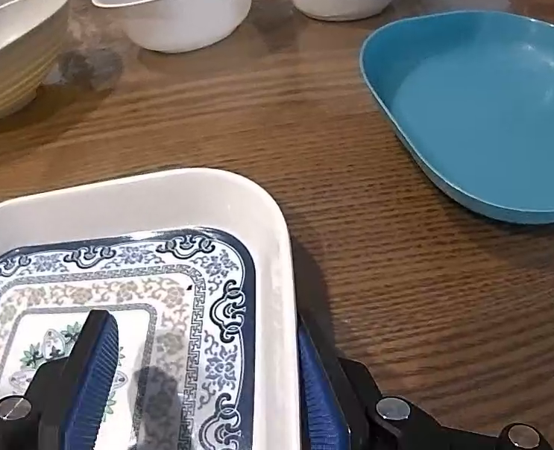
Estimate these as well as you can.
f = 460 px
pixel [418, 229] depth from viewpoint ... 150 millimetres.
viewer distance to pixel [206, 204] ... 157 millimetres.
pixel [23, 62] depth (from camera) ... 221 millimetres.
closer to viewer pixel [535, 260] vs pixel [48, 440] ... Pixel [48, 440].
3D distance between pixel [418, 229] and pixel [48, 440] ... 126 millimetres.
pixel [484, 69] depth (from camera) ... 199 millimetres.
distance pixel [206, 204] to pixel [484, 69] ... 149 millimetres.
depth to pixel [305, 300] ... 139 millimetres.
